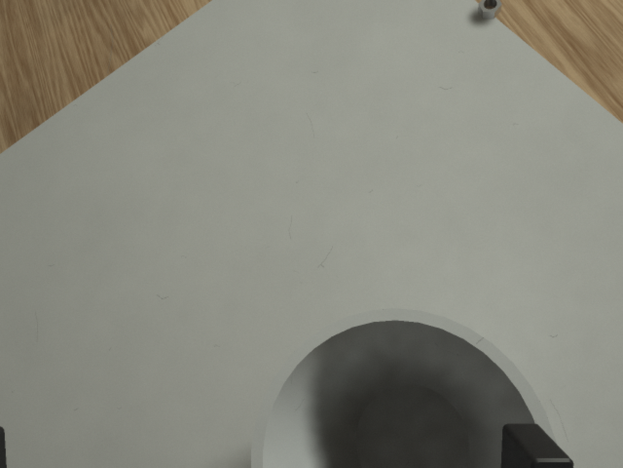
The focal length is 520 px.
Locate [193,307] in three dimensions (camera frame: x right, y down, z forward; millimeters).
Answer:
(-56, 35, 244)

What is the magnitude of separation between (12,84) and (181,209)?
15.3 centimetres

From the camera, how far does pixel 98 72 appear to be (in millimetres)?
307

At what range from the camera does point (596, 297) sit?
0.207m

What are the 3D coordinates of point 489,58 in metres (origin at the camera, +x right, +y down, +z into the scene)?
(0.086, -0.085, 0.253)

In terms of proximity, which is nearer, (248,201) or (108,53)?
(248,201)

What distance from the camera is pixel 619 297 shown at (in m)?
0.206

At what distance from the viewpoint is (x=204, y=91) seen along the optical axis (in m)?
0.284

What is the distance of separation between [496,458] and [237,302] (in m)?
0.129

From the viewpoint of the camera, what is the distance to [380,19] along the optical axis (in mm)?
274

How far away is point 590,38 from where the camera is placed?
24.6 cm

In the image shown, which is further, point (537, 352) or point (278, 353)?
point (278, 353)

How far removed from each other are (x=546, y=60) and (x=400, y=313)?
178mm

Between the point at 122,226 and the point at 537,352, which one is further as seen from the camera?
the point at 122,226

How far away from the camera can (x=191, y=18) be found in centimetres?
30.4

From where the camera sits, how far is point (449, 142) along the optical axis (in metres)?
0.243

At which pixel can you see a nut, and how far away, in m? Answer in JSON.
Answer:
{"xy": [490, 12], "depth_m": 0.255}

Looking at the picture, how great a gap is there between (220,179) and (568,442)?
190mm
